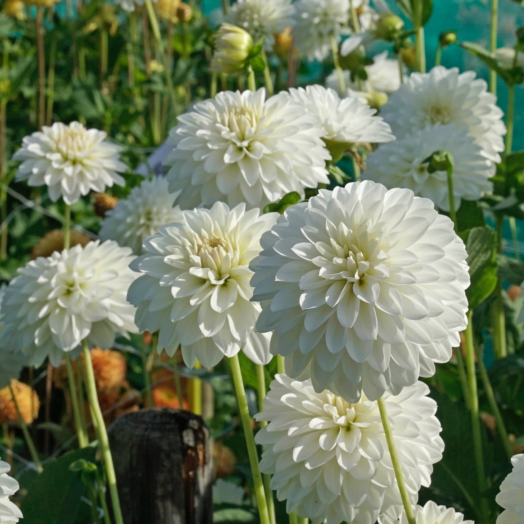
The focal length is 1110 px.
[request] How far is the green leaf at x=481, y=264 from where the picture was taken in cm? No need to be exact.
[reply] 70 centimeters
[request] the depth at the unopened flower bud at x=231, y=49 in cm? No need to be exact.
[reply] 76 centimeters
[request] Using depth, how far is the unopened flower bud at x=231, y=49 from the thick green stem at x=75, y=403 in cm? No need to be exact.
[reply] 28 centimeters
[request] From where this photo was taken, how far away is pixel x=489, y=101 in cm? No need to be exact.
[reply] 88 centimeters
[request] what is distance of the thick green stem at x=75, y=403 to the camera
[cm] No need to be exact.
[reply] 80 centimeters
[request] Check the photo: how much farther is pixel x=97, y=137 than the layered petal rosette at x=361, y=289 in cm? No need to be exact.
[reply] 34 centimeters
